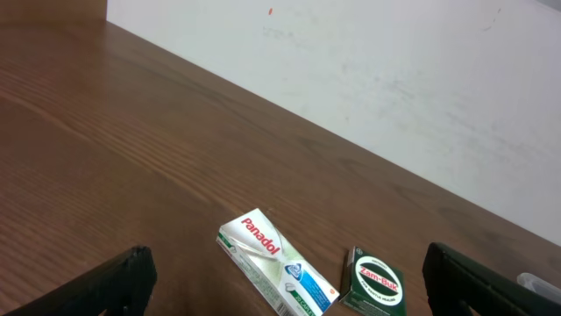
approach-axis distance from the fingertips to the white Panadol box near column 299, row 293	9.8 cm
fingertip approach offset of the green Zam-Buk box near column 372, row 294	12.2 cm
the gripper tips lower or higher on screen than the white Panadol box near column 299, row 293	higher
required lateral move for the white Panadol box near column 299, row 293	right
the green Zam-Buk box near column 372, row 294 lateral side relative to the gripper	right
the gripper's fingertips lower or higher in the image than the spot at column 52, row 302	higher
